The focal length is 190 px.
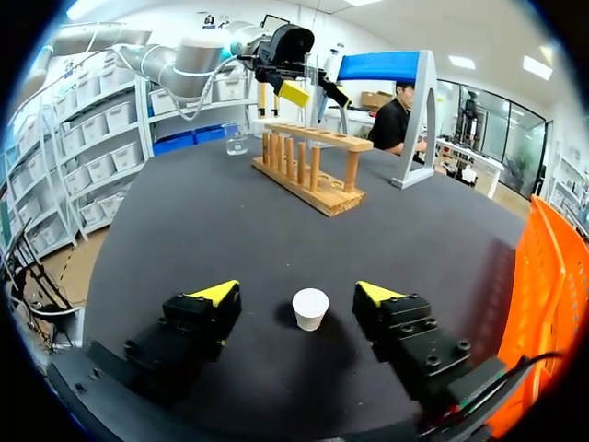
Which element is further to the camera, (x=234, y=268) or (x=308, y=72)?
(x=308, y=72)

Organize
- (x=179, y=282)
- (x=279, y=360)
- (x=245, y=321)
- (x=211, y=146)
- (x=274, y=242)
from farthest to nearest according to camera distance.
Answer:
(x=211, y=146)
(x=274, y=242)
(x=179, y=282)
(x=245, y=321)
(x=279, y=360)

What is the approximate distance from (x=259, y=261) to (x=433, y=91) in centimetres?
40.8

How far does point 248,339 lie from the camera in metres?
0.11

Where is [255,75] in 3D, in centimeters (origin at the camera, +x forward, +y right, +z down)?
(23.9, -6.7, -21.6)

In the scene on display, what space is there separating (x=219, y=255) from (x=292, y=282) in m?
0.08

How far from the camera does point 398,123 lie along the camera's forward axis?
44.48 inches

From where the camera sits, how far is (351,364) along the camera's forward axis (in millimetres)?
91

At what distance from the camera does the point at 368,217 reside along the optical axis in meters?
0.23

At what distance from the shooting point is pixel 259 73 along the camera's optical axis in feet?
0.75

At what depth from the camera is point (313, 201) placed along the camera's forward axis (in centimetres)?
24.5

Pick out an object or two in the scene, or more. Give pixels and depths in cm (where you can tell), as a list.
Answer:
- small clear beaker (234, 139)
- stopper (309, 308): 10.3 cm

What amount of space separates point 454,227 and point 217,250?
0.30 meters

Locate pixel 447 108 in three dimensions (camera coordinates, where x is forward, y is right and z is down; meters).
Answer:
(3.615, 4.218, -3.025)

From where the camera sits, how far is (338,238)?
198 millimetres

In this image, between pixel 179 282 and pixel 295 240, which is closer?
pixel 179 282

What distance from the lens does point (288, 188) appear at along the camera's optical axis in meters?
0.29

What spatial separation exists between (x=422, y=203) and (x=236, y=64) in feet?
6.44
